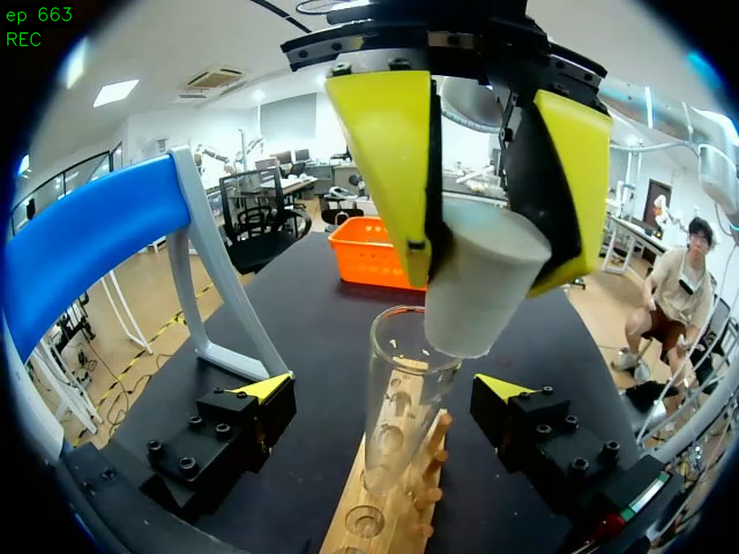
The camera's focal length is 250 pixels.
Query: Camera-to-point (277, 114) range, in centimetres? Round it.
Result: About 437 cm from the camera.
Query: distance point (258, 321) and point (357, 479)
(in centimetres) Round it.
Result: Looks like 18 cm.
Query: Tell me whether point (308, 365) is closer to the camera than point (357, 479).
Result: no
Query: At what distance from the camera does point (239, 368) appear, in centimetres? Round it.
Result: The camera is 26 cm from point (239, 368).
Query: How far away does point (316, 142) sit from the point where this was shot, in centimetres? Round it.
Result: 465 cm or so.
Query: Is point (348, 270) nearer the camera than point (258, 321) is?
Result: no
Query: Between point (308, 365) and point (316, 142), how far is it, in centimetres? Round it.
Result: Close to 565 cm.
